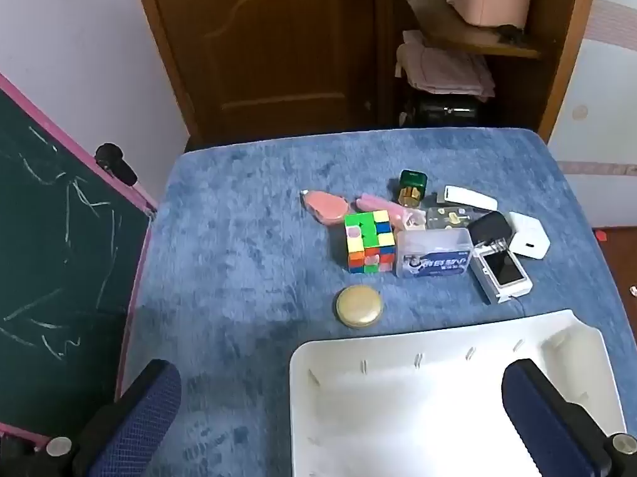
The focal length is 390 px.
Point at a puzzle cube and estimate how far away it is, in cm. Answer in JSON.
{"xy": [369, 231], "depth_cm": 44.9}
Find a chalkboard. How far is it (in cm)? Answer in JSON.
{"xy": [17, 245], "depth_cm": 42.2}
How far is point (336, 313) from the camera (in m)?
0.448
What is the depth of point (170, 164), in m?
1.434
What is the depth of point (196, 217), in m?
0.546
